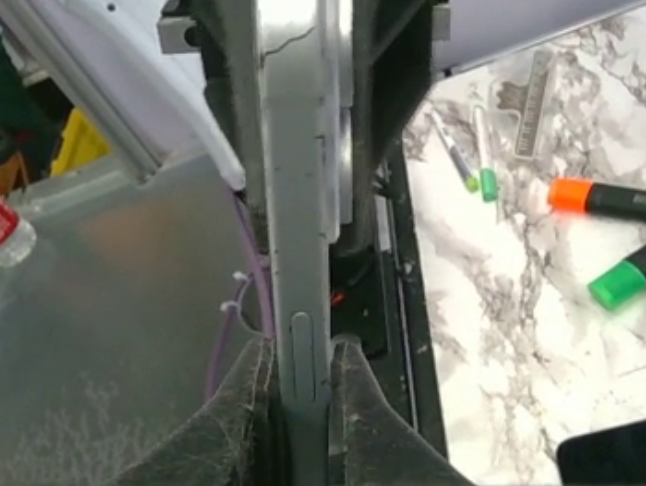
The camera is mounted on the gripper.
How far into the scene is the surface at (495, 8), counting from the camera? Reply in plain English.

I'd estimate 30.4 in.

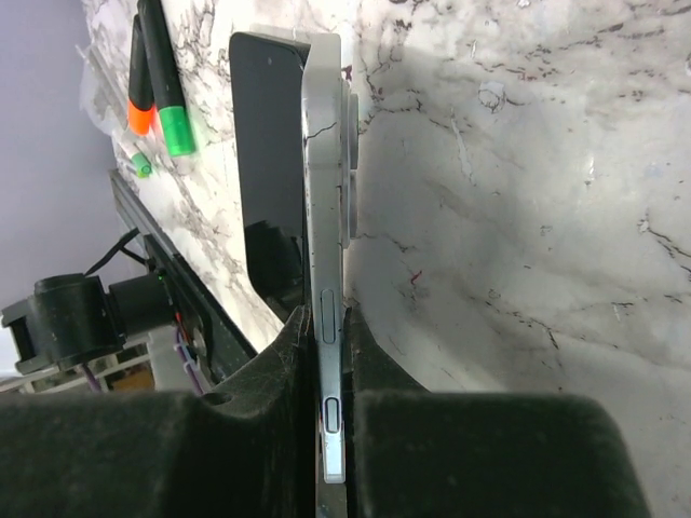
How far into the scene is the surface at (417, 154), counting from the camera? Reply in plain English.

I'd estimate 5.4 in.

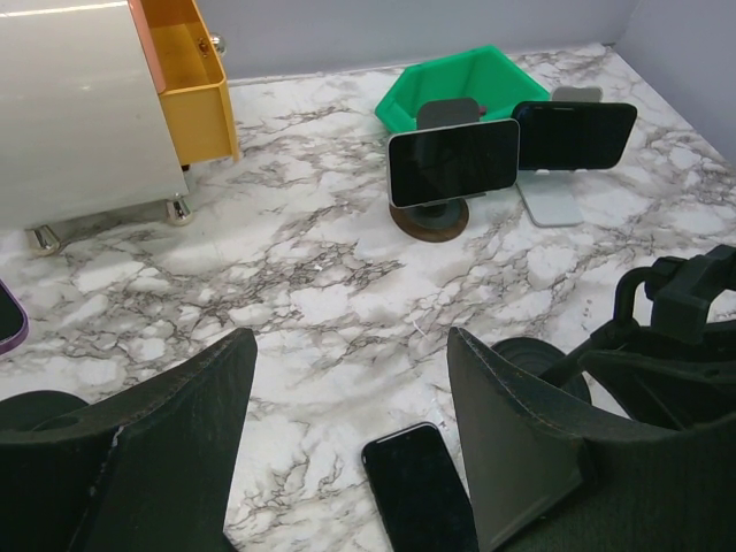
How far into the scene is the surface at (537, 533), counting from the camera? Reply in plain English.

I'd estimate 2.9 in.

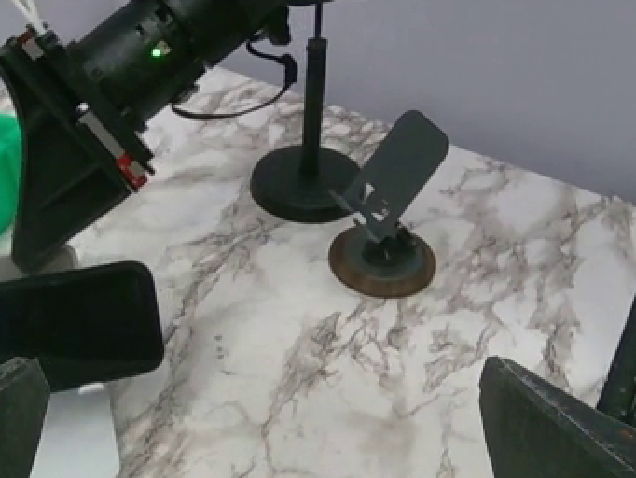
How far into the scene is the surface at (273, 475), counting from the camera? Reply in plain English.

I'd estimate 18.7 in.

